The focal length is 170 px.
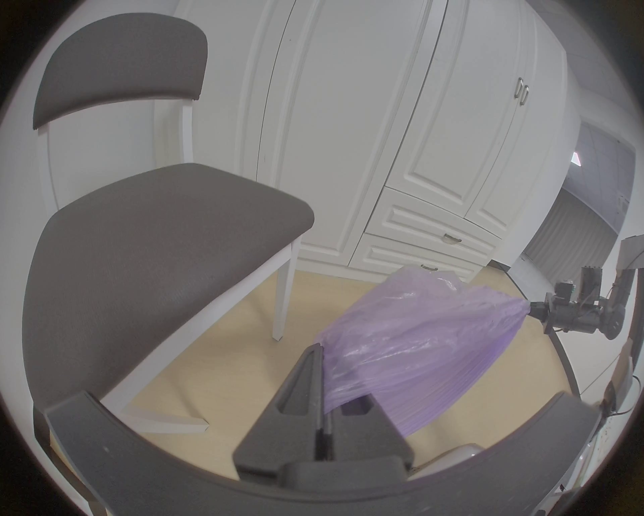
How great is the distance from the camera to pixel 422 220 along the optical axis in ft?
1.949

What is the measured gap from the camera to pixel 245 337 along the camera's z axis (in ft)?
1.590

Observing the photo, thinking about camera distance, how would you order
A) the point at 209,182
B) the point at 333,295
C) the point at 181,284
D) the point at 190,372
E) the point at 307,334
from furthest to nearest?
the point at 333,295, the point at 307,334, the point at 190,372, the point at 209,182, the point at 181,284

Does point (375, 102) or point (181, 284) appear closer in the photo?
point (181, 284)

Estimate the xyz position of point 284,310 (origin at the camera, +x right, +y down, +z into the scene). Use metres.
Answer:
(-0.091, 0.125, 0.407)

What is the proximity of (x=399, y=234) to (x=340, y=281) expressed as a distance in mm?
328

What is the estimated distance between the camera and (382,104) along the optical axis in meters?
0.364

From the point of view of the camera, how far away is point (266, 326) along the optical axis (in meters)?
0.537

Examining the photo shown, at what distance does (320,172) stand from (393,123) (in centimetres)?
26.3

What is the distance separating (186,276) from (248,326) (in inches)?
18.73

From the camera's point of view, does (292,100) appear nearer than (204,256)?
No

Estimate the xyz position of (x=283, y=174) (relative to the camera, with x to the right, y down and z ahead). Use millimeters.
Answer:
(-119, -260, 497)

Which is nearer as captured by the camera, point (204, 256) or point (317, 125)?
point (204, 256)

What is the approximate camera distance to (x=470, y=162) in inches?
17.47

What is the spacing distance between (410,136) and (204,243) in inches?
22.75

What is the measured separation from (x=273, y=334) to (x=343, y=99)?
700 millimetres

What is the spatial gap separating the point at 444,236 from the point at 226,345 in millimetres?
895

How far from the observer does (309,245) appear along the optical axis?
67.7 centimetres

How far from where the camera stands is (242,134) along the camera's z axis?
410mm

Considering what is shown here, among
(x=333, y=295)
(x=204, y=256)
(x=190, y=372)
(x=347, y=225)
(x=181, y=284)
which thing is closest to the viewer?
(x=181, y=284)

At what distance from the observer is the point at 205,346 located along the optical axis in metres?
0.421

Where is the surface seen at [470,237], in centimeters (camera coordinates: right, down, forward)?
(67.3, -9.7, 63.8)

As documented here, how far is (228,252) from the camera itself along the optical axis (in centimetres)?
14.2
